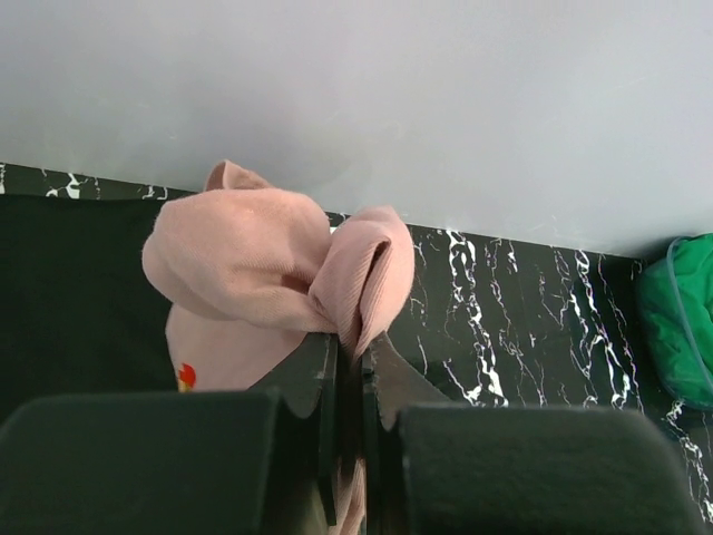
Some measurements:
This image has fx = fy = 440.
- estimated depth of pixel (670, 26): 26.3cm
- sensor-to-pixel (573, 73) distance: 29.3cm
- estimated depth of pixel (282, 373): 9.3cm
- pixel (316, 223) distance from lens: 13.8cm
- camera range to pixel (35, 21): 23.2cm
